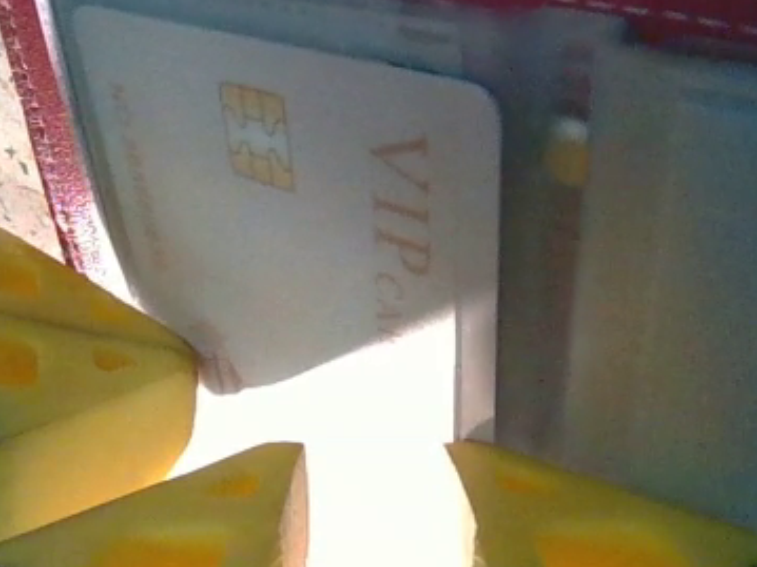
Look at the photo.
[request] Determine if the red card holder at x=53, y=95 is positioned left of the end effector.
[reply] yes
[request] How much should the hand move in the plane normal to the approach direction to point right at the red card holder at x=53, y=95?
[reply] 4.3 centimeters left / 3.3 centimeters up
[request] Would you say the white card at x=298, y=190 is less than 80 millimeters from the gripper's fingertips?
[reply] yes
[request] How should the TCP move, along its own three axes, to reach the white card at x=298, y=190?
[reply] 0.8 centimeters left / 3.2 centimeters up / 1.1 centimeters forward
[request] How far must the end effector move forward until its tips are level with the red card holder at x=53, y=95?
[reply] about 3.6 centimeters
